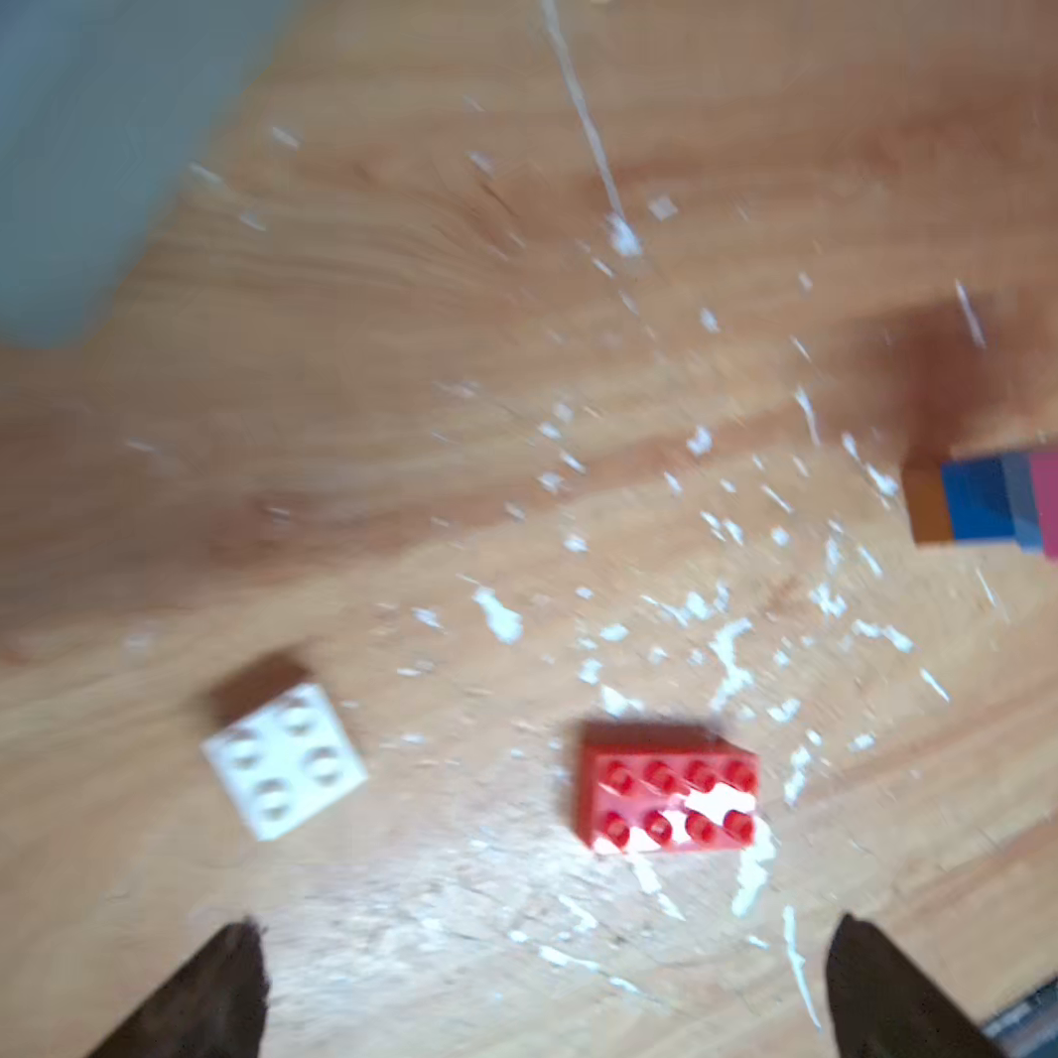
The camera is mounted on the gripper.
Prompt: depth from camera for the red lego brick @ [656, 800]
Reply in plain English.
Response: The depth is 235mm.

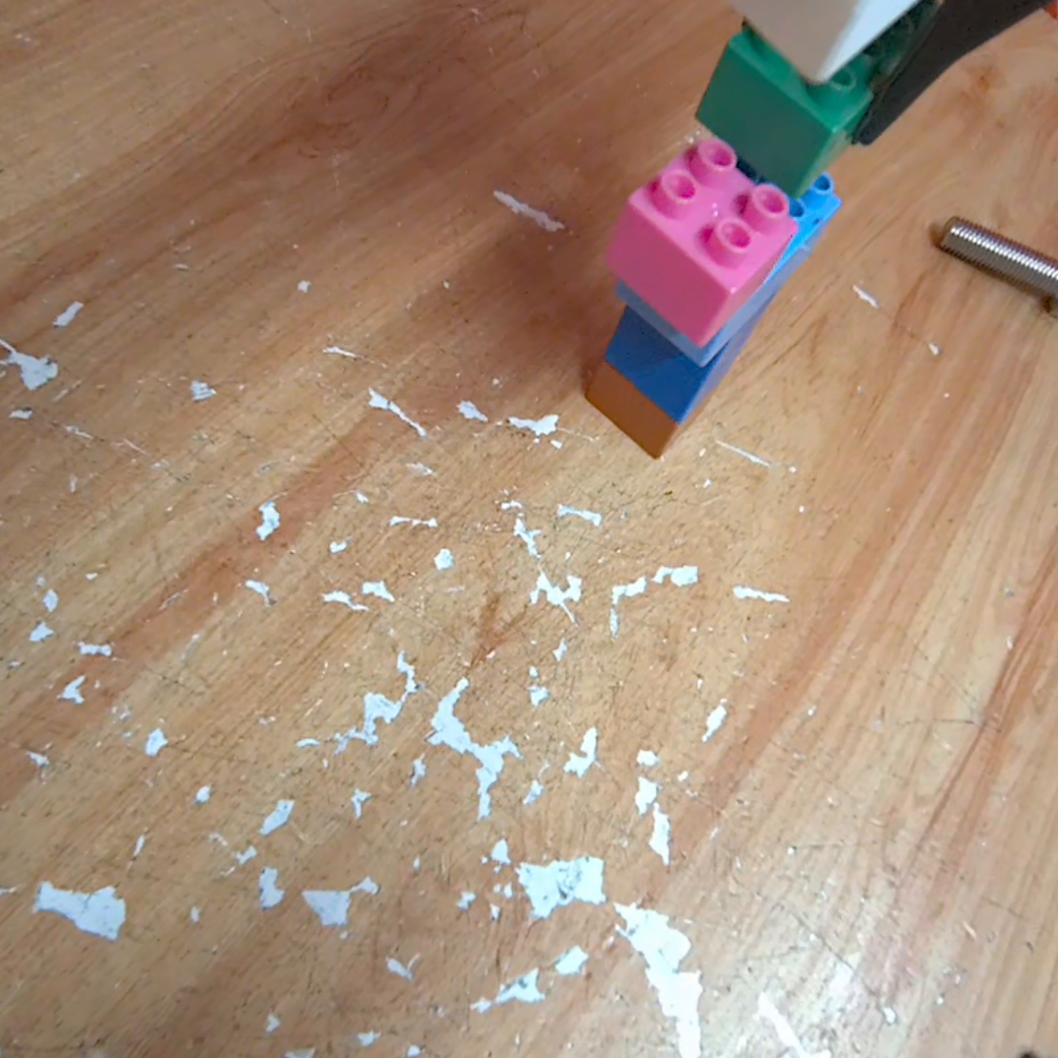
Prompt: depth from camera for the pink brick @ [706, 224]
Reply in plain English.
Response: The depth is 207mm.

